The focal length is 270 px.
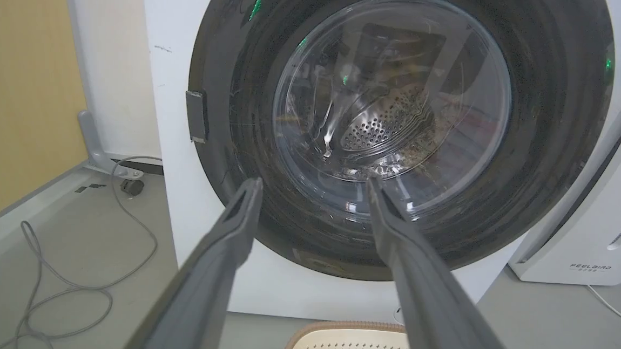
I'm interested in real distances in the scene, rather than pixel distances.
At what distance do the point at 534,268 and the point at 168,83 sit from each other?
99.8cm

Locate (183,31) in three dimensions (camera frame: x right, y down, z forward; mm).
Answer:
(-147, -165, 300)

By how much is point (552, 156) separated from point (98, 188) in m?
1.202

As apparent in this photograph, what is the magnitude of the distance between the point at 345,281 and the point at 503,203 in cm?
30.1

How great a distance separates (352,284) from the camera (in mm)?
509

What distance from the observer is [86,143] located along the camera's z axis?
0.872m

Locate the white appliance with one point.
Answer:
(596,236)

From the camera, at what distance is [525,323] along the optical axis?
65.3cm

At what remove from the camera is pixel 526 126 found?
312 mm

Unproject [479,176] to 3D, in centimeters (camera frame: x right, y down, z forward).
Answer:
(24.1, 0.3, 36.9)

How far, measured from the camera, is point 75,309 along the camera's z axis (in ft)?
1.829

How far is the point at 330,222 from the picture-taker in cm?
40.7

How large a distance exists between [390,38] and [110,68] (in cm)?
89.6

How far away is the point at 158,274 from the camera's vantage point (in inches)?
25.83

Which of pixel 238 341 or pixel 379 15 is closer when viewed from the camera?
pixel 379 15

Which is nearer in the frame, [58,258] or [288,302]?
[288,302]

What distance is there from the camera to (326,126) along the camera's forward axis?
0.394m

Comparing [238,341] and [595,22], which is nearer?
[595,22]
